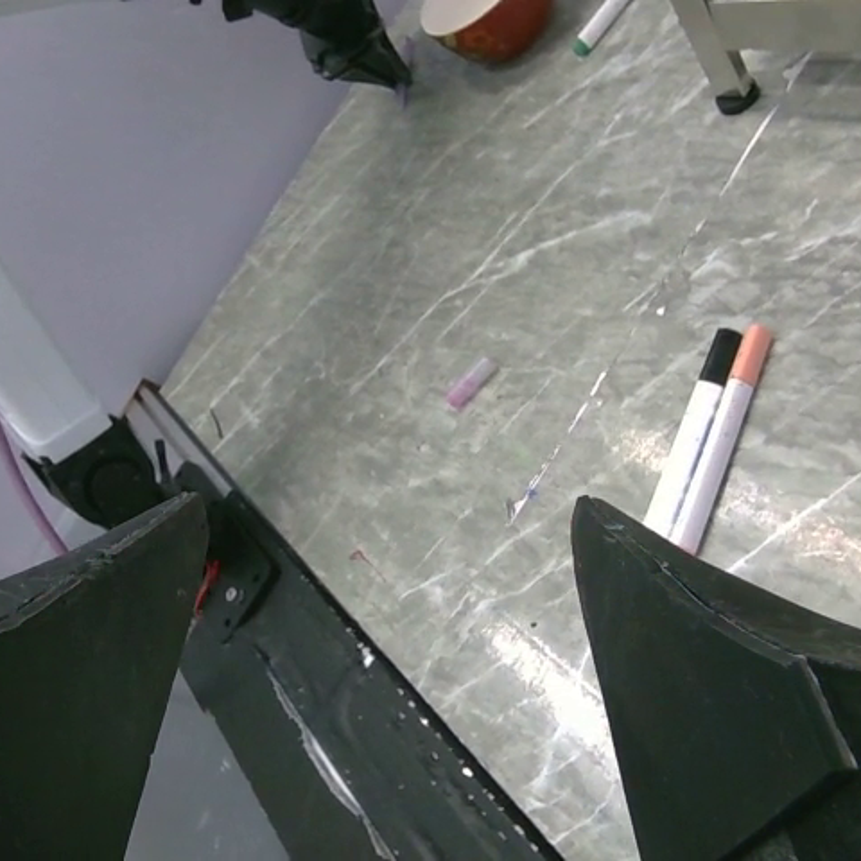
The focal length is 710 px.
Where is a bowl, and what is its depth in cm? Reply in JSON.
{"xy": [487, 31], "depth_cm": 54.3}
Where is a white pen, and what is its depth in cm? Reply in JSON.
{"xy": [680, 461], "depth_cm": 33.9}
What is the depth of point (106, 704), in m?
0.103
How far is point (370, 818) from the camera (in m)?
0.379
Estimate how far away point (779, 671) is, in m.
0.066
